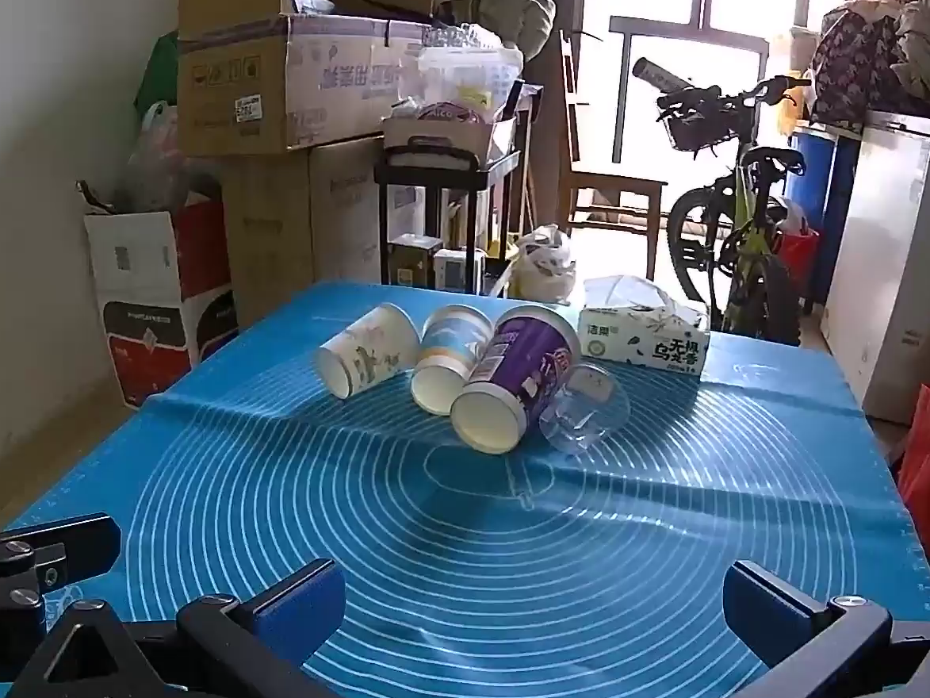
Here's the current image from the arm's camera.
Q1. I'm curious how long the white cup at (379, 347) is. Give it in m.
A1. 0.09m

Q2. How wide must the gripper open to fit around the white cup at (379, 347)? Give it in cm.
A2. 6cm

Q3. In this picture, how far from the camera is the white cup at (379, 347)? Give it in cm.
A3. 48cm

